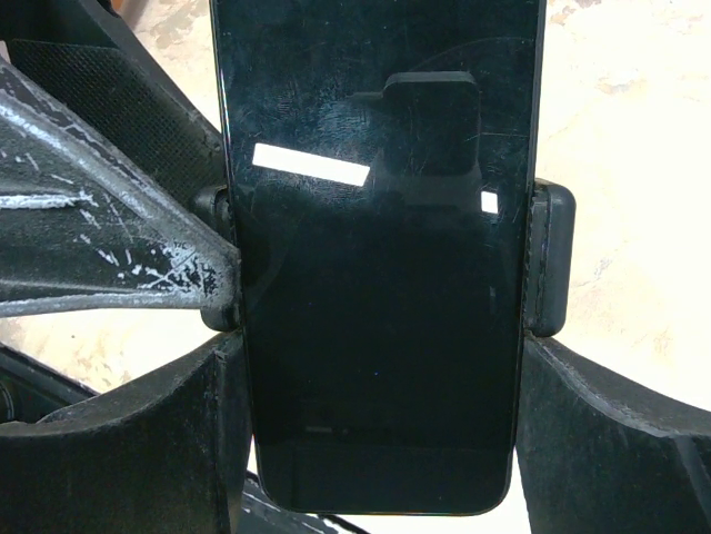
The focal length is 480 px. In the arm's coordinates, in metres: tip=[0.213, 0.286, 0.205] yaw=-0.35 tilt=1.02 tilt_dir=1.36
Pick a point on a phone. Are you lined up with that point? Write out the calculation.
Phone: pixel (381, 95)
Where the gripper would land if it went straight down: (383, 324)
Error right in the image ≈ 0.012 m
Error up in the image ≈ 0.049 m
Image right, in the arm's axes = (cos(yaw), sin(yaw)) = (cos(-0.35), sin(-0.35)) = (0.939, -0.343)
Image up, in the arm's axes = (-sin(yaw), cos(yaw)) = (0.343, 0.939)
Move = error right × image right + error up × image up = 0.012 × (0.939, -0.343) + 0.049 × (0.343, 0.939) = (0.028, 0.042) m
Target = tip + move = (0.213, 0.286) + (0.028, 0.042) = (0.241, 0.328) m
Length of the move = √(0.028² + 0.042²) = 0.050 m
Lined up (within 0.02 m)? 0.050 ≥ 0.02, so no
